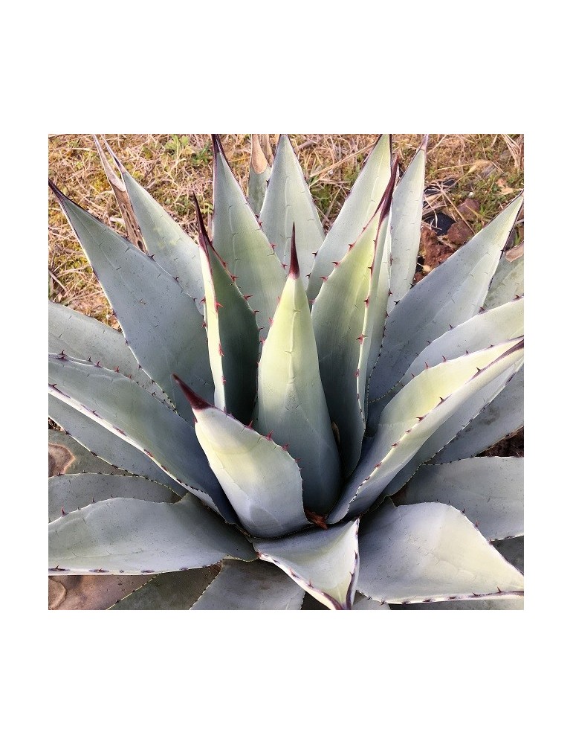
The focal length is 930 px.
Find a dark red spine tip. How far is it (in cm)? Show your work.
Pixel: (389, 191)
Opposite edges: (380, 221), (397, 157)
Size in pixels = √((397 − 380)² + (221 − 157)²) = 66 px
True size ≈ 6.3 cm
Distance = focal length × true size ÷ size in pixels = 930 × 6.3 ÷ 66 = 88.8 cm
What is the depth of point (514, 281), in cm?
117.4
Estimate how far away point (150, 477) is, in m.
1.091
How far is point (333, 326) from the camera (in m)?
1.002
